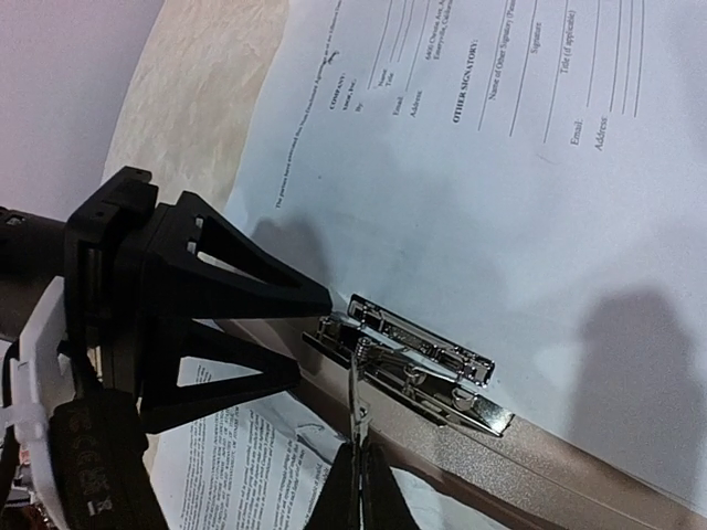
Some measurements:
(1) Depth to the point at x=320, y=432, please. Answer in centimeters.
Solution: ~16.9 centimeters
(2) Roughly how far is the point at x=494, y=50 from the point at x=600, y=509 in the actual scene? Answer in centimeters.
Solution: ~18.1 centimeters
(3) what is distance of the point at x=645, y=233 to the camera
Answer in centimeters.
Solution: ~9.6 centimeters
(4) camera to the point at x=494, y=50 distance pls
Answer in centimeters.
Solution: ~13.1 centimeters
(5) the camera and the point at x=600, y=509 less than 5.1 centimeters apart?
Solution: No
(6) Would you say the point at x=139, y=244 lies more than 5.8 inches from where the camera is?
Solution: No
